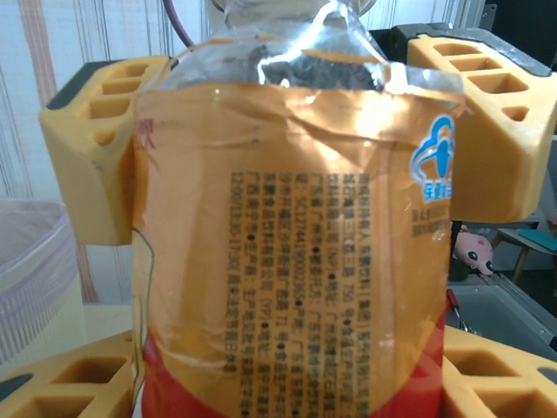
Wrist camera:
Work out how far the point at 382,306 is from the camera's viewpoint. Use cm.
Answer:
4.3 cm.
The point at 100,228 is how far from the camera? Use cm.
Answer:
6.8 cm.
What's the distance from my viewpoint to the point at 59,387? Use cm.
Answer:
5.6 cm.
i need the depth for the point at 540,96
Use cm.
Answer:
7.4 cm.
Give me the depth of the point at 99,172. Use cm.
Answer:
6.0 cm.
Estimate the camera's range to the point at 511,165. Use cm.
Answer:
6.2 cm.
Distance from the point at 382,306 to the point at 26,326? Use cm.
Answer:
41.7 cm.
